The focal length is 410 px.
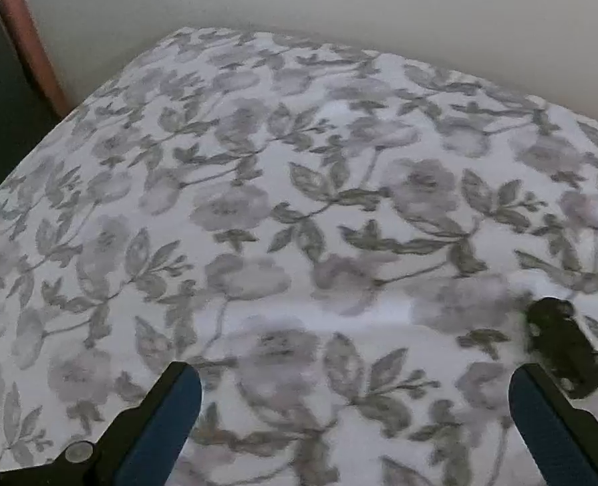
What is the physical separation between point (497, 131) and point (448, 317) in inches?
8.38

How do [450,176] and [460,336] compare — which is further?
[450,176]

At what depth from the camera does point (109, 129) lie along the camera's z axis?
0.478m

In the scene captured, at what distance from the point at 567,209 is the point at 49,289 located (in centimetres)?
48.5

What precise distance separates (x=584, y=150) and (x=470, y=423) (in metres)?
0.297

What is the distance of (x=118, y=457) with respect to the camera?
0.235 ft

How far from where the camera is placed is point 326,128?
404 millimetres

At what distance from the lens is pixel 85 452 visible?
72 millimetres

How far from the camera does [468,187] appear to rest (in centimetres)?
33.2

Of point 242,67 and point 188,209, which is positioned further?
point 242,67

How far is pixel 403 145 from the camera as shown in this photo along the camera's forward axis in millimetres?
372

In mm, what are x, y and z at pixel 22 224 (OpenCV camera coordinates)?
(-333, -24, 411)

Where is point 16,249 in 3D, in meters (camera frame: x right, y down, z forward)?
(-0.326, 0.004, 0.389)

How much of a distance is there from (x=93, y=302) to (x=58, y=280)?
2.36 inches

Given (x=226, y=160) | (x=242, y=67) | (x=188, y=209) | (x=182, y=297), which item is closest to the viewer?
(x=182, y=297)

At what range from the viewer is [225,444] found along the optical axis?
24.5 centimetres

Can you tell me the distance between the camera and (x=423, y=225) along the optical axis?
12.49 inches

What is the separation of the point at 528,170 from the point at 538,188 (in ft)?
0.076

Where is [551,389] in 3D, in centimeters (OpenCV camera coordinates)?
(6.3, 3.7, 8.5)

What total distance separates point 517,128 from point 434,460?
0.322 metres

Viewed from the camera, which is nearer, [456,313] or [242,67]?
[456,313]

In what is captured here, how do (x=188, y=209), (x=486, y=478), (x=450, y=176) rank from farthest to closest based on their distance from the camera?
(x=188, y=209)
(x=450, y=176)
(x=486, y=478)

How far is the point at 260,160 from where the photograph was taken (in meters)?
0.390
